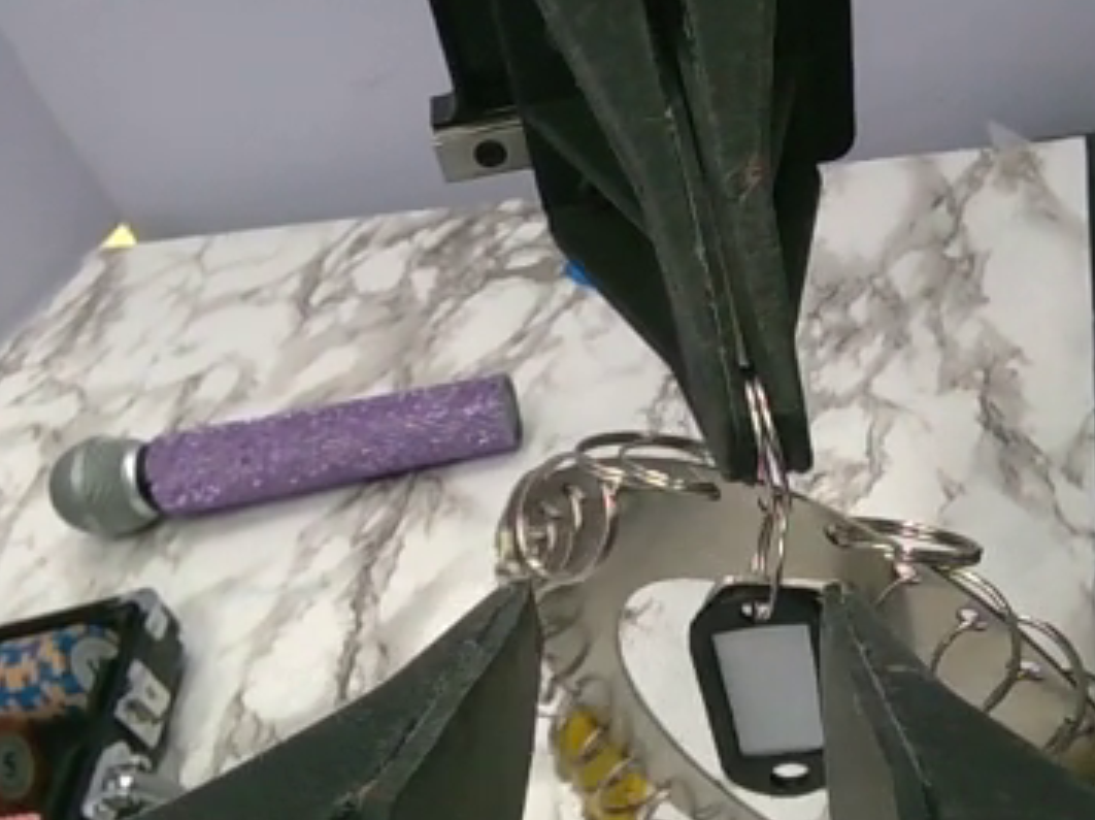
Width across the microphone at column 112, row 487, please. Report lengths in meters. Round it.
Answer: 0.04 m
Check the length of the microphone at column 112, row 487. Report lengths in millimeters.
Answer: 238 mm
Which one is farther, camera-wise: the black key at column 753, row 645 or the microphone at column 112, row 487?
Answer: the microphone
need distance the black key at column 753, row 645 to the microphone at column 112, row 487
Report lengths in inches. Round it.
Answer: 20 in
